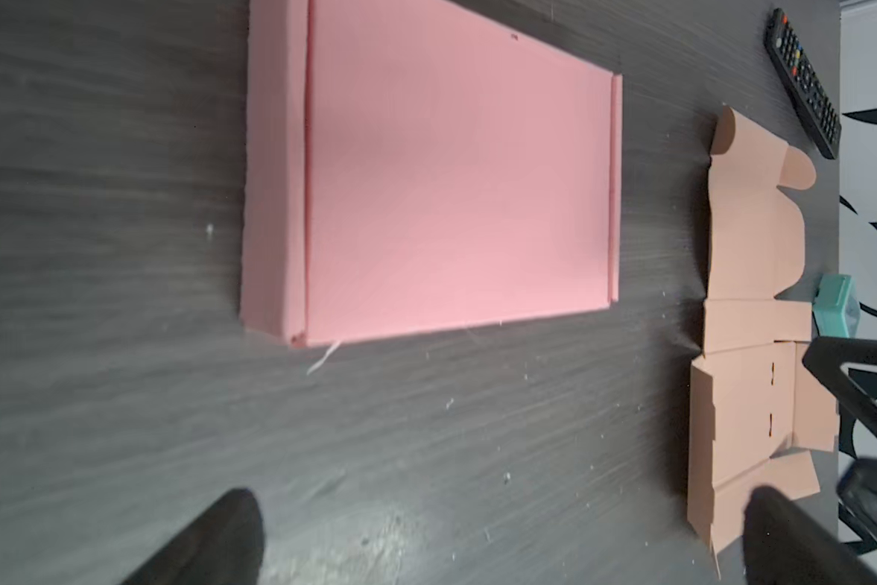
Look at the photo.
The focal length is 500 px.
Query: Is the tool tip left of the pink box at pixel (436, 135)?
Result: no
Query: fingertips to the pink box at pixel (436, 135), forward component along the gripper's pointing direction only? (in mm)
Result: 98
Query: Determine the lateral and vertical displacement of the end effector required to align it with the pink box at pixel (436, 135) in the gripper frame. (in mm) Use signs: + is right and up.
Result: [-18, 42]
